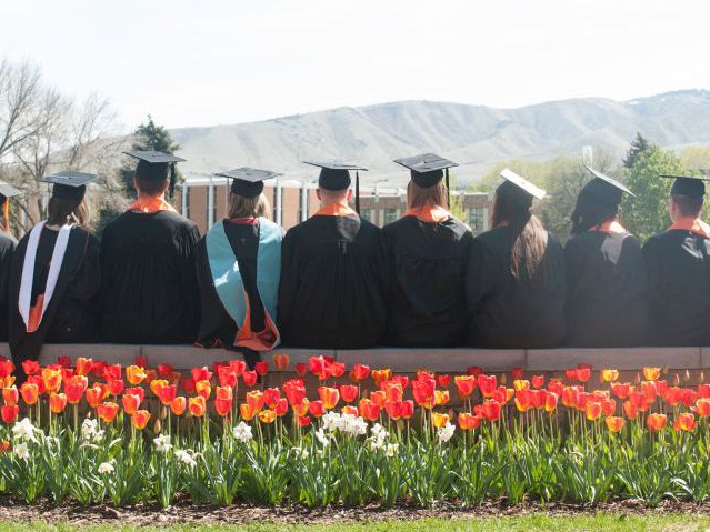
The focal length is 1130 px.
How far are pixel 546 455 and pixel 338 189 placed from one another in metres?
2.82

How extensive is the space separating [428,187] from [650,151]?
71.3m

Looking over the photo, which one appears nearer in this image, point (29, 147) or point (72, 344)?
point (72, 344)

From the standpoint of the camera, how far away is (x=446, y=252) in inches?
320

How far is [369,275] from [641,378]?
2.01 meters

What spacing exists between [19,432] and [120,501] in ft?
2.16

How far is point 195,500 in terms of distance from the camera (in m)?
6.03

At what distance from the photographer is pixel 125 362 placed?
7.89 m

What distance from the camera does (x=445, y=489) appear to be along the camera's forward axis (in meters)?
6.20

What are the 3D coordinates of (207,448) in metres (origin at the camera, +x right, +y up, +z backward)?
(-0.81, -0.99, -6.18)

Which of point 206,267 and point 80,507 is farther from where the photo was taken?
point 206,267

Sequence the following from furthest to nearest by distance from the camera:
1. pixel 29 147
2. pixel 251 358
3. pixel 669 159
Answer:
pixel 669 159
pixel 29 147
pixel 251 358

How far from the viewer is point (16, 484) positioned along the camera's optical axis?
606cm

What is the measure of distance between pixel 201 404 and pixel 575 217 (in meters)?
3.67

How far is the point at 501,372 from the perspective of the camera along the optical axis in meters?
7.76

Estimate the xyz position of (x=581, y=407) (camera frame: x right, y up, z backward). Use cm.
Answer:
(126, -79, -634)

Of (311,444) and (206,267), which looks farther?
(206,267)

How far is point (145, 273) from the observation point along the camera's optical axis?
8.49 meters

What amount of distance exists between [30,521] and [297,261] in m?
3.05

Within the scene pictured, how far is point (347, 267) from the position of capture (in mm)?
8110

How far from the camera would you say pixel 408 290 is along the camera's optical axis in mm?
8111

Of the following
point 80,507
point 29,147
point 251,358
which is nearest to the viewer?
point 80,507

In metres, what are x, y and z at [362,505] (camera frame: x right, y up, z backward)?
(0.04, -1.28, -6.08)
